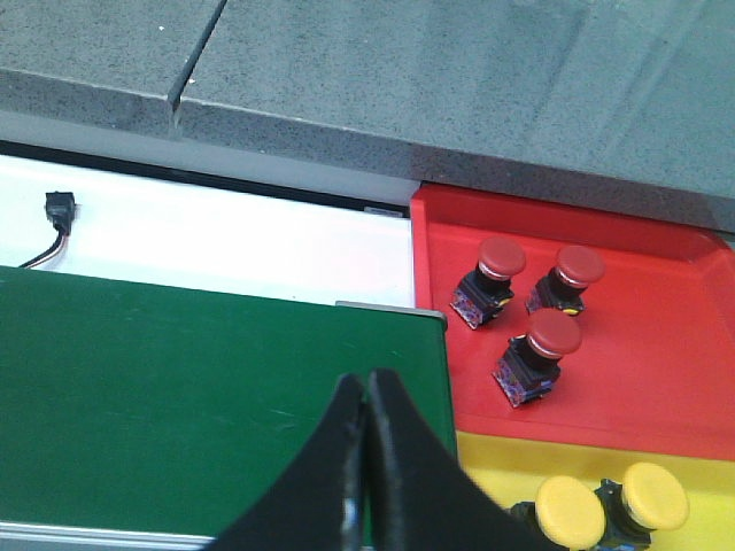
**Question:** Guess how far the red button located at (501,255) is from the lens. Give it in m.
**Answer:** About 0.430 meters from the camera.

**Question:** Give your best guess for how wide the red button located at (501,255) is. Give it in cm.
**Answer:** Around 3.6 centimeters across.

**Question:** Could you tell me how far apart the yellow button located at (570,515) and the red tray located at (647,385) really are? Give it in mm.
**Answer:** The distance is about 209 millimeters.

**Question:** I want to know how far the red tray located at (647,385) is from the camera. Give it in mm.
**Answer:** It's about 469 millimeters away.

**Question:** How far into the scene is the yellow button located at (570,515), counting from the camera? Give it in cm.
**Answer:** The depth is 30.3 centimeters.

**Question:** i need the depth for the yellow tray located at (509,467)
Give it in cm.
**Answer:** Depth: 39.3 centimeters.

